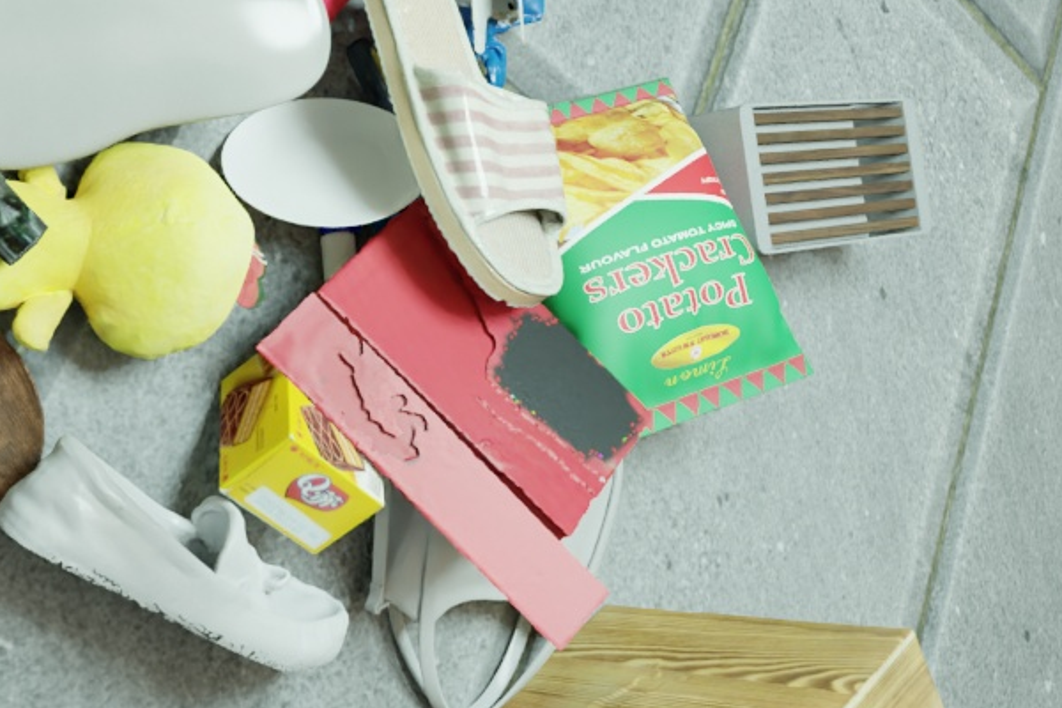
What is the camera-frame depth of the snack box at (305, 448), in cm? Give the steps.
Edge pixels: (224, 377), (362, 523)
Physical size parallel to the image plane ~ 12.4 cm
Size in pixels = sqrt((362 - 224)**2 + (523 - 377)**2) = 201 px
Focal length ~ 1620 px
Depth = focal length * physical size / size in pixels = 1620 * 12.4 / 201 = 99.9 cm
